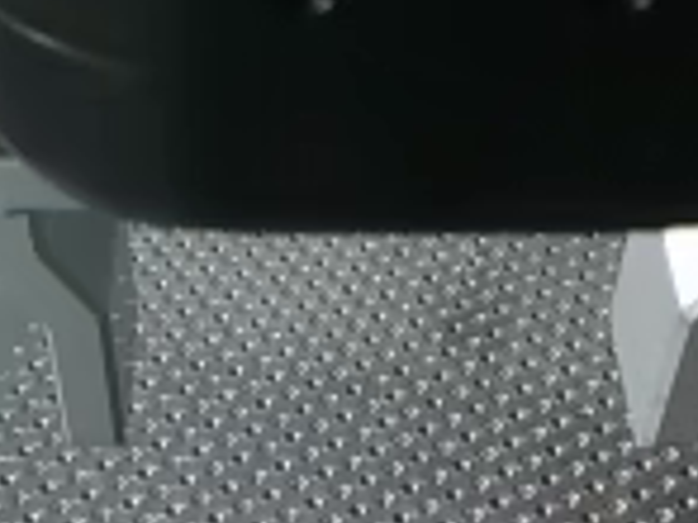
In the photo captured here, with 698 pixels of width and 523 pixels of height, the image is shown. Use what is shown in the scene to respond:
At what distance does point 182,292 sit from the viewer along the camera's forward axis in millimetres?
768

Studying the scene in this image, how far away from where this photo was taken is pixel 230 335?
2.420ft

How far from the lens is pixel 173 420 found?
68.3cm

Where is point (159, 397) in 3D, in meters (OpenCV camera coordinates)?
(-0.093, 0.066, 0.698)

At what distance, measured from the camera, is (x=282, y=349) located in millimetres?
728

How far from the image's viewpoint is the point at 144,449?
0.666m

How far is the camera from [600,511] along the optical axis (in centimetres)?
63.7

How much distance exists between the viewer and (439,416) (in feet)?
2.260

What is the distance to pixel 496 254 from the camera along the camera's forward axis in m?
0.797

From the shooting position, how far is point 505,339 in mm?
735

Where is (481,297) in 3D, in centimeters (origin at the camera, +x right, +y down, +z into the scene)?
(7.0, 1.9, 76.5)
